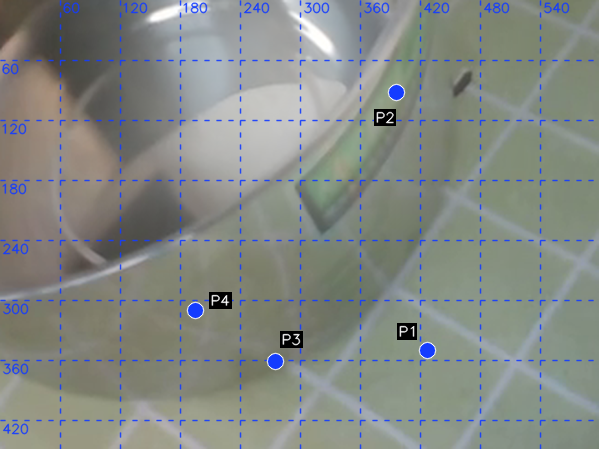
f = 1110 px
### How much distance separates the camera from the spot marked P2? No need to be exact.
0.30 meters

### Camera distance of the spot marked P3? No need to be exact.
0.37 meters

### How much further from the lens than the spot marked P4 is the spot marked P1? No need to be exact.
0.06 meters

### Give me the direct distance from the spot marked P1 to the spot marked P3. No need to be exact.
0.05 meters

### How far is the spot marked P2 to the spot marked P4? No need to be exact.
0.08 meters

